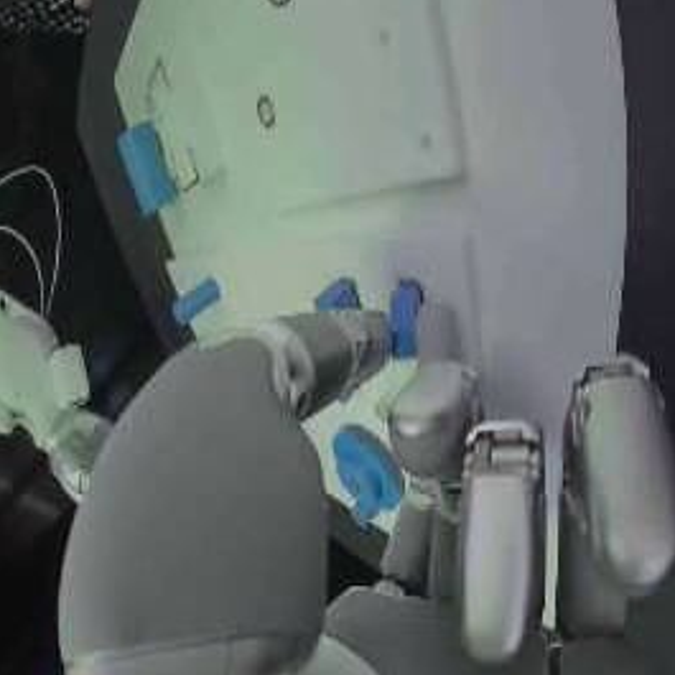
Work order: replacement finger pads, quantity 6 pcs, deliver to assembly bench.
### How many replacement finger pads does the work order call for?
The work order calls for 6 pcs of replacement finger pads.

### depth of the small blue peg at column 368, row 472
8.7 inches.

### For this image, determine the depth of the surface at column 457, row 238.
4.5 inches.

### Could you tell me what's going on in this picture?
A grey robot hand with jointed fingers reaches over a pale surface where several blue pieces are lying.

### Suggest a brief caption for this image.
Robot hand over scattered blue parts

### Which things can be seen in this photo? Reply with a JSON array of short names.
["grey robot hand", "blue pieces", "pale table", "white cables", "white and black device at the left edge"]

